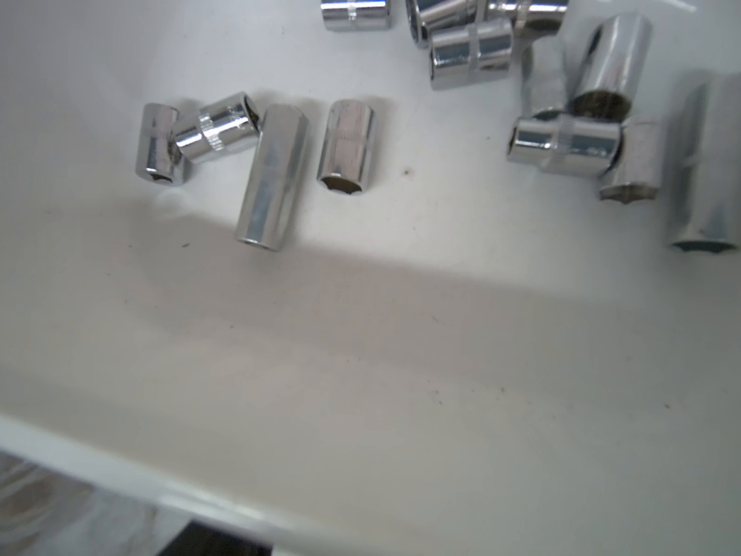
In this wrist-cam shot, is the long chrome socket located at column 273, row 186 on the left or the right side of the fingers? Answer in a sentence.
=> The side of the gripper that the long chrome socket located at column 273, row 186 is on is the left.
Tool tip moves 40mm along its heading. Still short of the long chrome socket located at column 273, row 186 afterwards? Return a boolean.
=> True
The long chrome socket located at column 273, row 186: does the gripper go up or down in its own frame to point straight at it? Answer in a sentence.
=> In the end effector's frame, the vertical direction toward the long chrome socket located at column 273, row 186 is up.
